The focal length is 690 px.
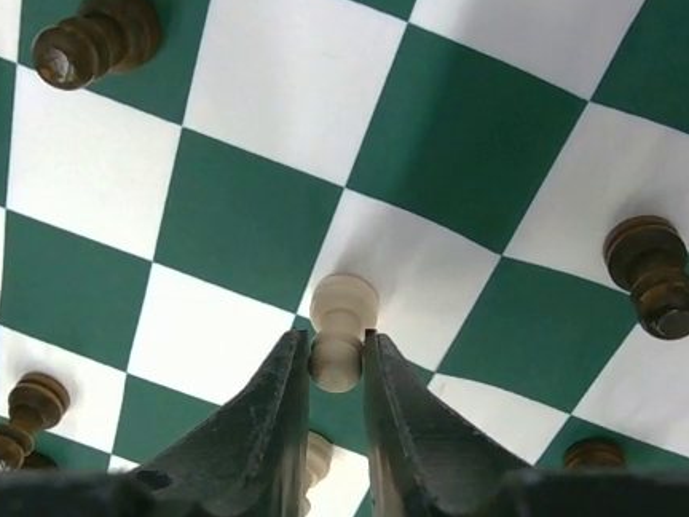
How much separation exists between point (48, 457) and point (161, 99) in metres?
0.127

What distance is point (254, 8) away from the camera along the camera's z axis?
13.2 centimetres

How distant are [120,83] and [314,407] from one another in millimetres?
94

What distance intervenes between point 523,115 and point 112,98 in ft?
0.280

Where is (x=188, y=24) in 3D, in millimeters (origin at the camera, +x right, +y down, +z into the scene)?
(-31, -46, 135)

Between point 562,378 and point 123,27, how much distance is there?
0.125 meters

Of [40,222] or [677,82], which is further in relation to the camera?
[40,222]

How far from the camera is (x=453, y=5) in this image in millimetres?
127

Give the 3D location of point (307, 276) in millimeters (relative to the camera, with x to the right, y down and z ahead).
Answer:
(-9, 4, 162)

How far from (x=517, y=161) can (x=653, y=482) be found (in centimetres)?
11.2

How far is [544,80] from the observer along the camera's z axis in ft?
0.430

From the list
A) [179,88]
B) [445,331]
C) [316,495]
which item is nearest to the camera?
[179,88]

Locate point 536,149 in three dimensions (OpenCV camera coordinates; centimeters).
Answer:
(3.9, -2.2, 13.8)

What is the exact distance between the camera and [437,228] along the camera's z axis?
0.151 metres

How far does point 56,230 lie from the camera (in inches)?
6.52

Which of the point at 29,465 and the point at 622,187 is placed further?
the point at 29,465

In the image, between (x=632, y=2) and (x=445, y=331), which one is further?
(x=445, y=331)

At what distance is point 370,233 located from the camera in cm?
15.4

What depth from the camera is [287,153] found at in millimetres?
147

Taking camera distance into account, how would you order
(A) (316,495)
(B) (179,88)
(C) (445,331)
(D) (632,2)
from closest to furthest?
(D) (632,2), (B) (179,88), (C) (445,331), (A) (316,495)

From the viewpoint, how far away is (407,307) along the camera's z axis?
16.2cm

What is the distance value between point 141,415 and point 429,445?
0.430 ft

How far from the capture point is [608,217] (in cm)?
14.4
